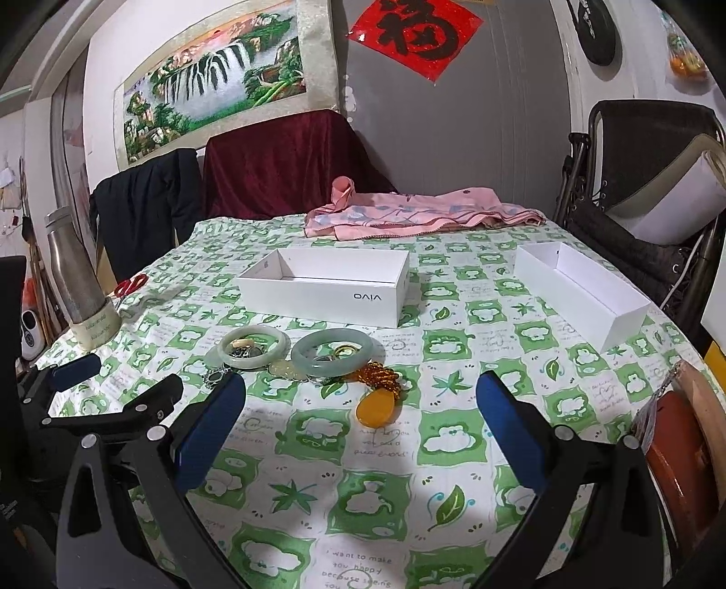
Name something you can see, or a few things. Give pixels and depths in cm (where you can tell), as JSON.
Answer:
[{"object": "pale jade bangle", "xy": [254, 347]}, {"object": "folded chair", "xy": [635, 143]}, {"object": "greener bangle", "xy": [332, 354]}, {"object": "amber pendant", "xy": [376, 407], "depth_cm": 18.2}, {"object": "open white vivo box", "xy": [325, 285], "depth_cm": 26.4}]

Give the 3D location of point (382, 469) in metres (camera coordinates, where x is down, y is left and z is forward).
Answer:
(0.106, -0.013, 0.147)

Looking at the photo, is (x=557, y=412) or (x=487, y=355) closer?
(x=557, y=412)

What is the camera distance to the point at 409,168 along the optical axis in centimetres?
82.1

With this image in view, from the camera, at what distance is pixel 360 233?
0.503m

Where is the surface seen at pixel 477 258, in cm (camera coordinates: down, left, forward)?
(-5.9, -17.9, 39.8)

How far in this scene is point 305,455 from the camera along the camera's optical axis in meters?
0.159

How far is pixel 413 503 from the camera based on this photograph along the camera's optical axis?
0.124 metres

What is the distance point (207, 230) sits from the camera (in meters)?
0.725

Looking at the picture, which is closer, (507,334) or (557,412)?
(557,412)

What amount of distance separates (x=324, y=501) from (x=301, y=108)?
95.4cm

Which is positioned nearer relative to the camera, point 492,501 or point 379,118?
point 492,501

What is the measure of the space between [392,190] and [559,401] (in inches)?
31.73

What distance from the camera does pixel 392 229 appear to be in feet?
1.684

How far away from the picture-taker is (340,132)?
0.664m

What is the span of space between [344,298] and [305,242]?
28.5 centimetres

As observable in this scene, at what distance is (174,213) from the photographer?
2.651ft

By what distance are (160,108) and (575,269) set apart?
4.821 feet
